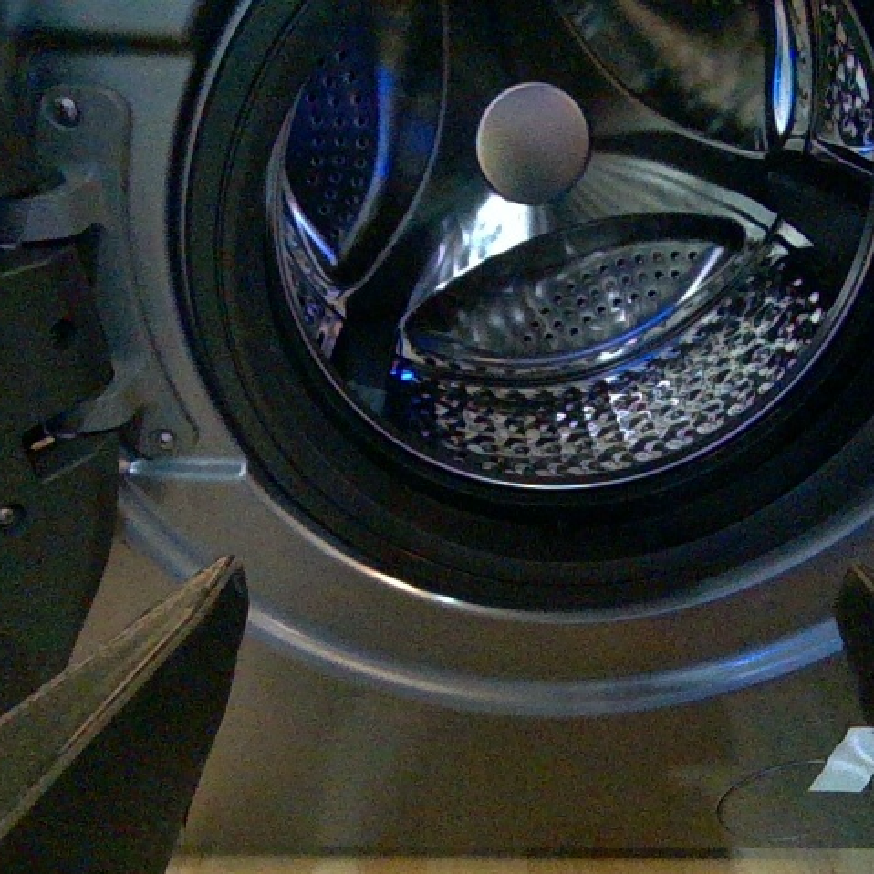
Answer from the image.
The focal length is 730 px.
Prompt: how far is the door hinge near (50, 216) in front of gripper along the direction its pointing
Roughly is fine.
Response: Roughly 19 cm ahead of the tips.

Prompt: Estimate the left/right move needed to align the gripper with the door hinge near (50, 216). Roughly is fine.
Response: Just about 16 cm to the left.

